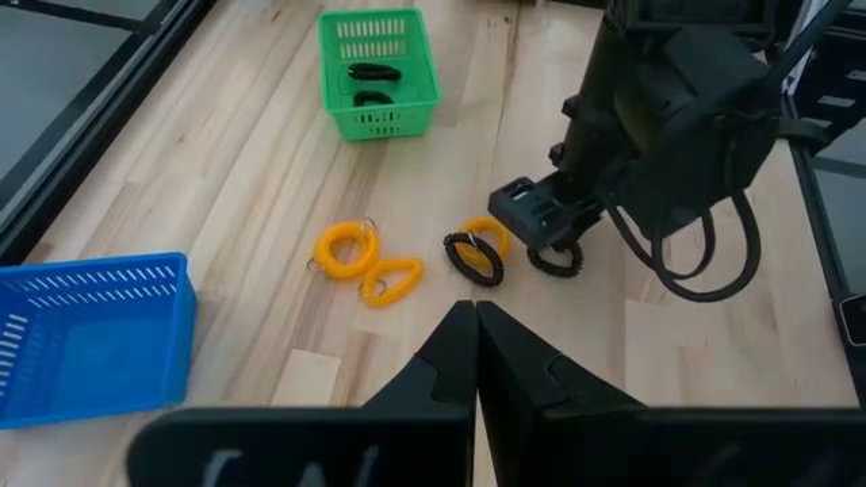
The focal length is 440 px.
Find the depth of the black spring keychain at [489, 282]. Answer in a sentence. The camera is 39 cm from the black spring keychain at [489, 282].
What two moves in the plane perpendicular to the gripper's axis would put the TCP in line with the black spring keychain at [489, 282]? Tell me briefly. Shift 4 cm right and 11 cm down.
